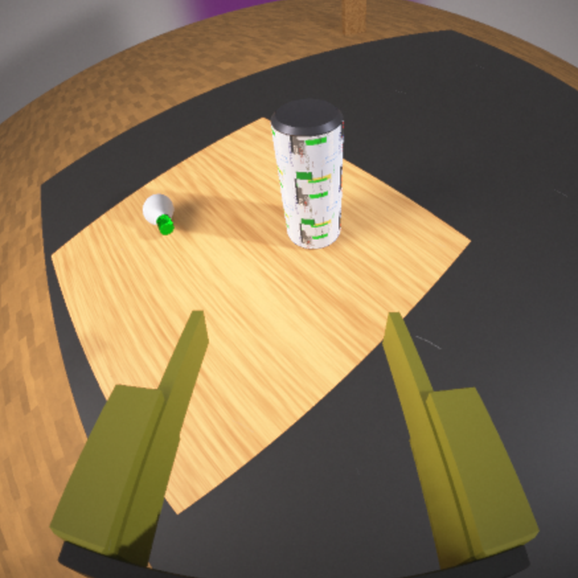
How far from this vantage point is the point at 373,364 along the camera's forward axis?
25.2cm

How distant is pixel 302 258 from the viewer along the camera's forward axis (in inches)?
12.20

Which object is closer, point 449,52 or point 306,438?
point 306,438

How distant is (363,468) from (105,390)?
0.749ft

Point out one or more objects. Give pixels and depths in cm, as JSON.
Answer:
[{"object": "bulb", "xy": [159, 213], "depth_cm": 32.5}, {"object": "can", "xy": [310, 169], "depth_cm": 22.7}]

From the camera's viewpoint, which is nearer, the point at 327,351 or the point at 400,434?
the point at 400,434

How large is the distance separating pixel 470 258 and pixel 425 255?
0.161ft

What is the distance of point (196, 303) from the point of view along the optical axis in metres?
0.296

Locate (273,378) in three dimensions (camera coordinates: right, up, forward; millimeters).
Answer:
(-13, -71, 254)

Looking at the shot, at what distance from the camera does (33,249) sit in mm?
1251

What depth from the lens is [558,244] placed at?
288 mm

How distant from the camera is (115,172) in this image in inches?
16.85

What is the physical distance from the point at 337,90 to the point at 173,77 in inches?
89.67

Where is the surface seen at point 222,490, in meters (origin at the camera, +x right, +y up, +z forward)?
(-0.050, -0.151, 0.212)

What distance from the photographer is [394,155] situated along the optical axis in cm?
38.1

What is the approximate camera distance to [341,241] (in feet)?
1.037

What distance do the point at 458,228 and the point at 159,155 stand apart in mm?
415

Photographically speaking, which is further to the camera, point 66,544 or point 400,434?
point 400,434
